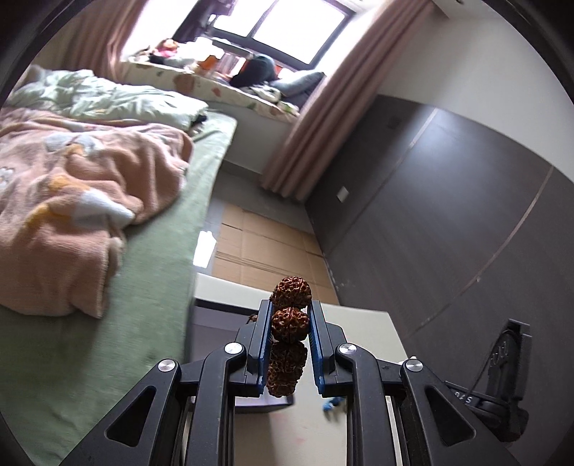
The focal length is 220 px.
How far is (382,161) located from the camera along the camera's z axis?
1.157 m

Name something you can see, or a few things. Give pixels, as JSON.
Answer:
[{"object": "brown bead bracelet", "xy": [289, 321]}]

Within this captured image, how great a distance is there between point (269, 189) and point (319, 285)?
893 millimetres

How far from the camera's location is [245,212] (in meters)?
1.371

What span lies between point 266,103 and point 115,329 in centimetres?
164.8

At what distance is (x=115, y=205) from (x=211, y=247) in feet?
2.589

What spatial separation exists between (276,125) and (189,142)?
116.4 cm

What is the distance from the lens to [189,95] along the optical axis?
3.847 feet

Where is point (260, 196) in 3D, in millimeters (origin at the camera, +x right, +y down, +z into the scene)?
(-215, -398, 1626)

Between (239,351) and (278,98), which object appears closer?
(239,351)

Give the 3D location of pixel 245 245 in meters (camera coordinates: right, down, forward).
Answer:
(-0.228, -0.023, 1.142)

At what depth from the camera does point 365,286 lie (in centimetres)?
104.0

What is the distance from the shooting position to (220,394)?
0.175ft

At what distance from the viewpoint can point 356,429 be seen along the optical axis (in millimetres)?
42

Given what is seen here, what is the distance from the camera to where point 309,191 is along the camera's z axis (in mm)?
1791

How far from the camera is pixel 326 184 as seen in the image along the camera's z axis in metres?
1.680

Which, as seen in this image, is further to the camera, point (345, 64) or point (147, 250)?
point (345, 64)

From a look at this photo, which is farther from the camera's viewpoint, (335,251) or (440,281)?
(335,251)
